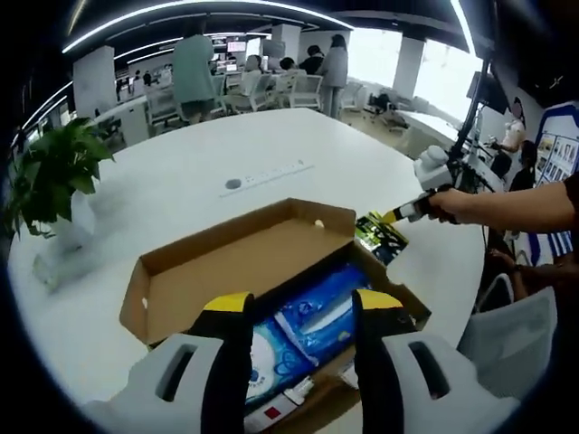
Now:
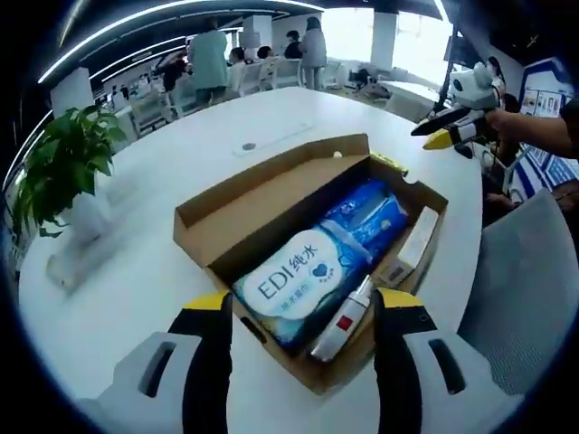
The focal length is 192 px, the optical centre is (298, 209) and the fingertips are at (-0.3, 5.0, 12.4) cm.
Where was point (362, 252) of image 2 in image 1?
[307, 359]
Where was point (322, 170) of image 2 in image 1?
[291, 249]
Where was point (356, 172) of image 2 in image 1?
[331, 260]
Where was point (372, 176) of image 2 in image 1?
[352, 261]
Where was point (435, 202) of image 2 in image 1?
[416, 309]
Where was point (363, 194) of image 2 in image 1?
[332, 289]
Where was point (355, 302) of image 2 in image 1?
[288, 398]
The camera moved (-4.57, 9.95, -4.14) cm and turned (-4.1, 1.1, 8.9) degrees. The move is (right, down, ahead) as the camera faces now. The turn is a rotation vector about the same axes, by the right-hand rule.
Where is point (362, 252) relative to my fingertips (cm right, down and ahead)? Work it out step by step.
Same point in image 1: (307, 359)
Lens distortion: too large to triangulate
Depth ≈ 21.9 cm
Right of the camera ≈ 7.8 cm
Down from the camera ≈ 5.2 cm
From the fingertips = (right, down, depth) - fingertips = (7.8, 5.2, 21.9) - (-0.3, 5.0, 12.4) = (8.1, 0.2, 9.5) cm
Between the fingers? no
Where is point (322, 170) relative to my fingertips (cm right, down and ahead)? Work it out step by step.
Same point in image 1: (291, 249)
Lens distortion: small
With the camera's turn undone = (291, 249) rotated by (4.1, -1.1, -8.9) degrees = (293, 236)
Shift in y = 236 - 170 = 66 px
Pixels from centre = 236 - 209 = 27 px
Depth = (focal length * move down - pixels from centre * move ahead) / shift = (192 * 9.95 - 27 * (-4.14)) / 66 = (1910.4 - (-111.78)) / 66 = 2022.18 / 66 = 30.6 cm
Right of the camera ≈ 4.0 cm
Down from the camera ≈ -6.4 cm
From the fingertips = (right, down, depth) - fingertips = (4.0, -6.4, 30.6) - (-0.3, 5.0, 12.4) = (4.3, -11.4, 18.2) cm
Between the fingers? no
